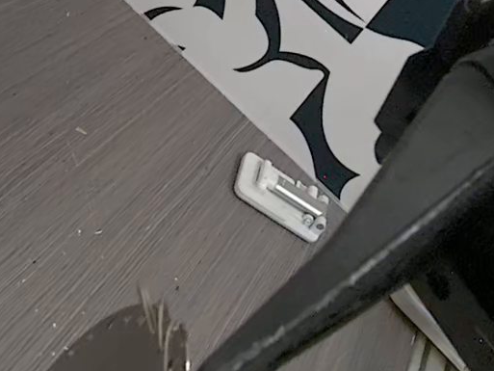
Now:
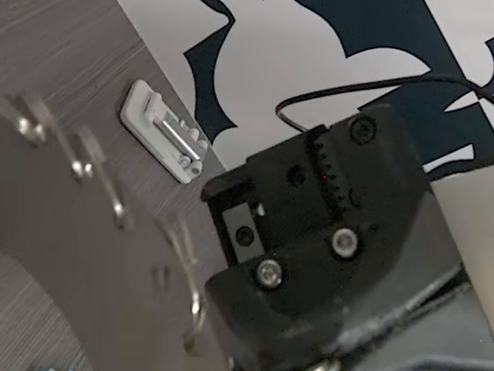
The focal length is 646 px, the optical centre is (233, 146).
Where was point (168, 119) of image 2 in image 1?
[282, 184]
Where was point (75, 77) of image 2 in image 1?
[184, 165]
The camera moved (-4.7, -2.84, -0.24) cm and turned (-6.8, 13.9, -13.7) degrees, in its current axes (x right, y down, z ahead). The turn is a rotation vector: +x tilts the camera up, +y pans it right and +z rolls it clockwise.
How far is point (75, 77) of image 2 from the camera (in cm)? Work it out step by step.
In image 1: (184, 165)
Lens distortion: small
Corrected for the turn = (184, 165) rotated by (6.8, -13.9, 13.7) degrees = (27, 55)
Parallax in x = 27 - 75 = -48 px
Pixels from centre = 27 - 233 = -206 px
Depth = (focal length * move right - pixels from centre * move ahead) / parallax = (646 * (-4.7) - (-206) * (-0.24)) / (-48) = (-3036.2 - 49.44) / (-48) = -3085.64 / (-48) = 64.3 cm
